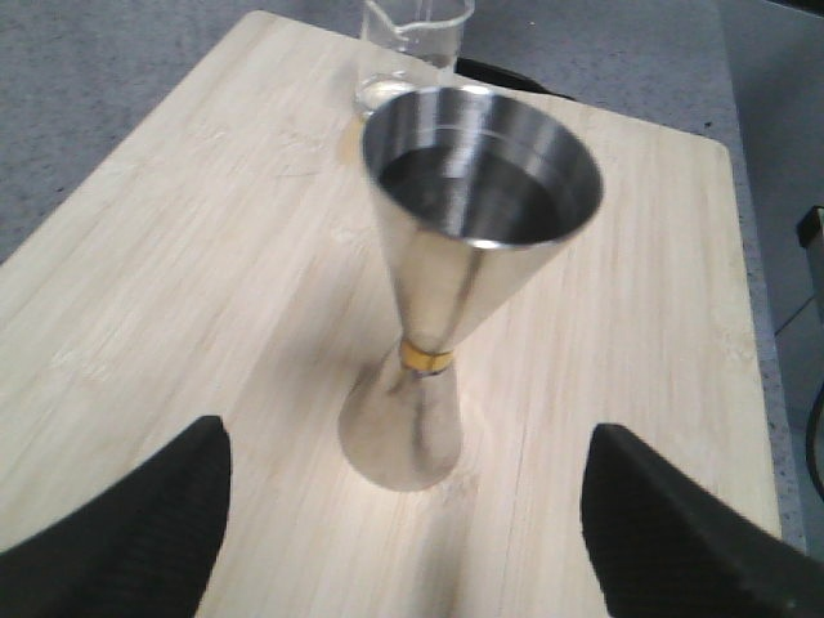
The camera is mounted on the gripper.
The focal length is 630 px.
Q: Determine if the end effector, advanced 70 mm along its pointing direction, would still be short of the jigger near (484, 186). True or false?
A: false
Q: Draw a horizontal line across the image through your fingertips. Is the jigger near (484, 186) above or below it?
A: above
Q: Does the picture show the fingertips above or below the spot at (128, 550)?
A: above
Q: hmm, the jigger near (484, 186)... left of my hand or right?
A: right
